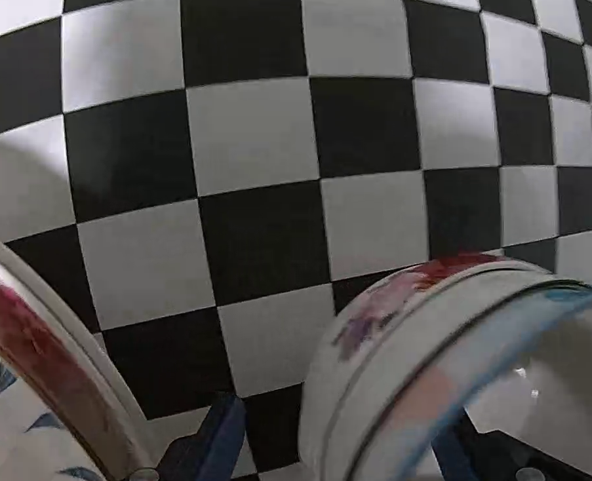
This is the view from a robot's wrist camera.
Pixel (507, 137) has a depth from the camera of 16.0 centimetres.
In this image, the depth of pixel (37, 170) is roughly 11.2 centimetres.
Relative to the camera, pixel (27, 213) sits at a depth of 11.3 centimetres.
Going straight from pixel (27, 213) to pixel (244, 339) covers 9.0 centimetres.
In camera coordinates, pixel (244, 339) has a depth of 13.9 centimetres.
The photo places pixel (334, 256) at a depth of 14.4 centimetres.
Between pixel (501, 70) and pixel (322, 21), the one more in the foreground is pixel (322, 21).
